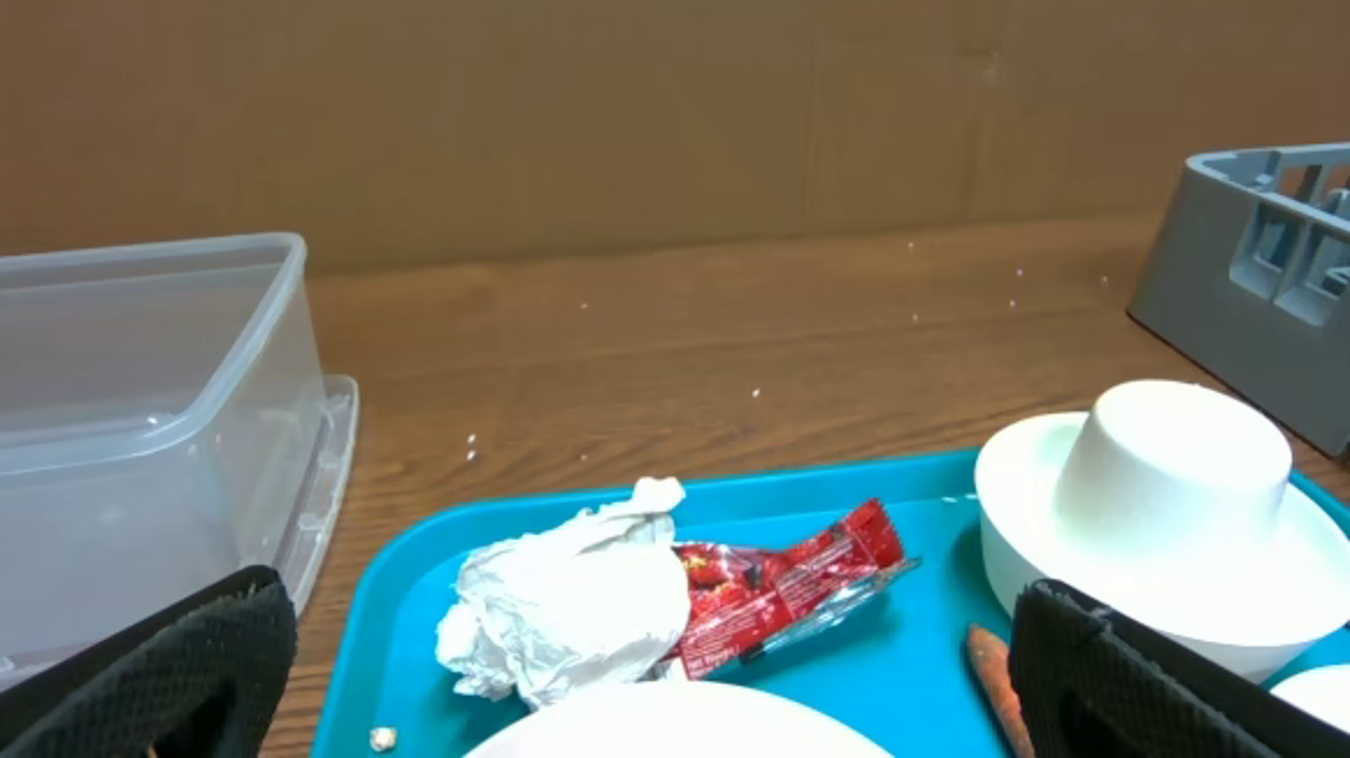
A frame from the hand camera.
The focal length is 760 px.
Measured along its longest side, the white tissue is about 8.9cm.
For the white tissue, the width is 5.5cm.
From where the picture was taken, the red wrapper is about 28.0cm away.
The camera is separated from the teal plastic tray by 27.1cm.
